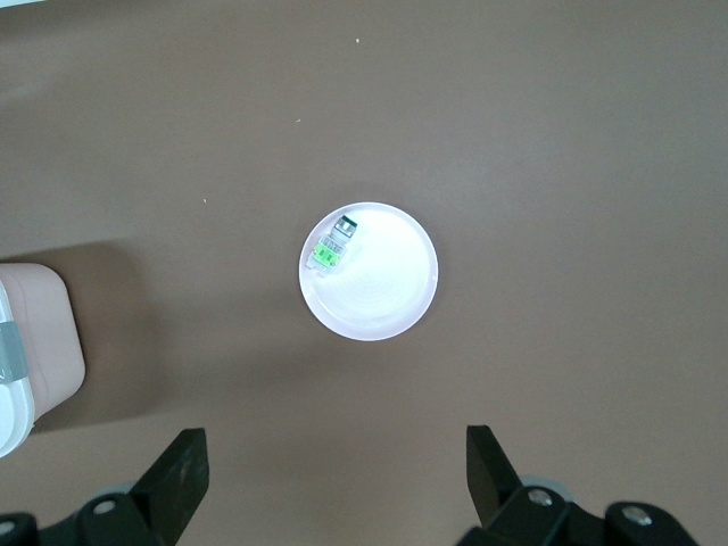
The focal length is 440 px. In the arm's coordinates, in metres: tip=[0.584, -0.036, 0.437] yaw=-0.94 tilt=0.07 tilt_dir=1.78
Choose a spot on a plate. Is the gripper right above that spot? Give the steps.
Plate: pixel (378, 292)
Where the gripper would land: (375, 290)
Error right in the picture ≈ 0.003 m
Error up in the picture ≈ -0.004 m
Picture right, in the arm's axes = (cos(yaw), sin(yaw)) = (cos(-0.94), sin(-0.94)) = (0.590, -0.808)
Picture up, in the arm's axes = (-sin(yaw), cos(yaw)) = (0.808, 0.590)
Move = error right × picture right + error up × picture up = 0.003 × (0.590, -0.808) + (-0.004) × (0.808, 0.590) = (-0.001, -0.005) m
Goal = tip + move = (0.584, -0.036) + (-0.001, -0.005) = (0.583, -0.041) m
Length of the move = √((-0.001)² + (-0.005)²) = 0.005 m
Lined up (within 0.02 m)? 0.005 < 0.02, so yes
